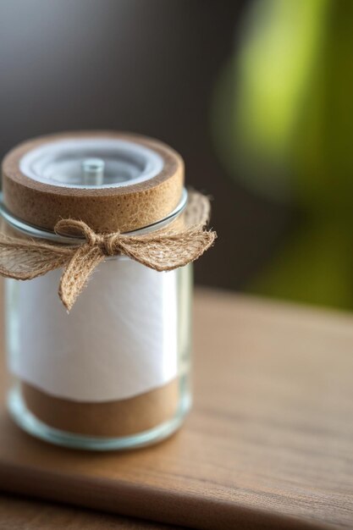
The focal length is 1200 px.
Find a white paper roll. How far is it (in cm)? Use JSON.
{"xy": [96, 334], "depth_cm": 39.3}
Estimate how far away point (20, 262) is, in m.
0.377
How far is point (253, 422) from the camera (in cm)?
43.5
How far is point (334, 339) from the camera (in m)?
0.487
